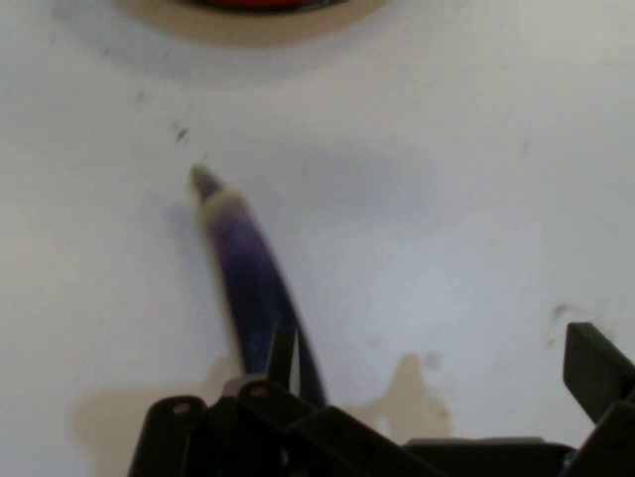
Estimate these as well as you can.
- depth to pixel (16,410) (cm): 30
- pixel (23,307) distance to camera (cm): 31
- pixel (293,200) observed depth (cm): 32
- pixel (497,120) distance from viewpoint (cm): 33
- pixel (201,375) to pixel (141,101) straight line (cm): 15
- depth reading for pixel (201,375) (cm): 30
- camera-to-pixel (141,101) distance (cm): 33
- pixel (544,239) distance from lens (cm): 32
